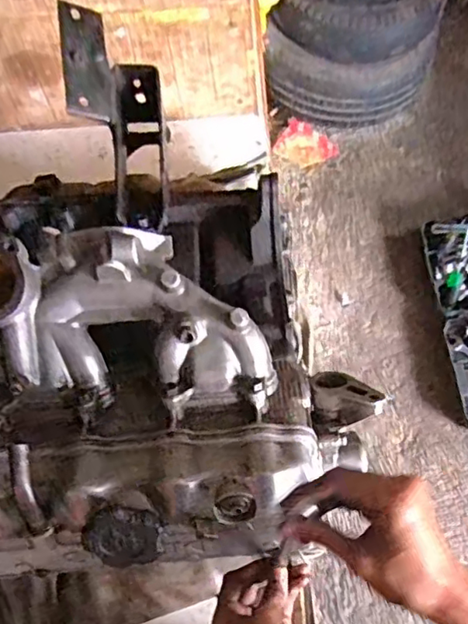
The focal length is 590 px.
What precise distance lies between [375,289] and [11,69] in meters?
0.968

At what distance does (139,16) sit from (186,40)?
0.228 ft

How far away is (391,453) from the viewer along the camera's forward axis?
1.386m

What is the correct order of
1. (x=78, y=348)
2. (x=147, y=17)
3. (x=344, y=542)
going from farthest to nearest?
(x=147, y=17)
(x=78, y=348)
(x=344, y=542)

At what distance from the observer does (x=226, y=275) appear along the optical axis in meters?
0.659

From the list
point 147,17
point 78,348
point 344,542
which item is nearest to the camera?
point 344,542

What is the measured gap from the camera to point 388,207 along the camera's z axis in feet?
5.827

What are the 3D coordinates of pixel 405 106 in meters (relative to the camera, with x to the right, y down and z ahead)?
(0.526, -0.570, 1.906)

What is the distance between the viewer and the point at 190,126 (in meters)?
1.067

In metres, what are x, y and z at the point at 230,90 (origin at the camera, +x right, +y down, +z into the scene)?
(0.007, -0.319, 1.041)

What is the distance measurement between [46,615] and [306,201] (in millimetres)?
1399

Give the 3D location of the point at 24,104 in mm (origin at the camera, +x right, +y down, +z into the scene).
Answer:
(-307, -288, 1061)

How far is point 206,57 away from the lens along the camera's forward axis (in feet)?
3.300

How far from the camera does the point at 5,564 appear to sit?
0.495m

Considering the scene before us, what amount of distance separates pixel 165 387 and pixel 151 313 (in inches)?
2.56

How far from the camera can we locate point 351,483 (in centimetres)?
36.3

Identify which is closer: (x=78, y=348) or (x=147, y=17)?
(x=78, y=348)

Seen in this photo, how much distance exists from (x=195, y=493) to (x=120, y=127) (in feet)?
1.381

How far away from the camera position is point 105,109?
27.75 inches

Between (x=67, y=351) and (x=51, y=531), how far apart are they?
5.87 inches

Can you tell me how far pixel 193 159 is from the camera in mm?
1033
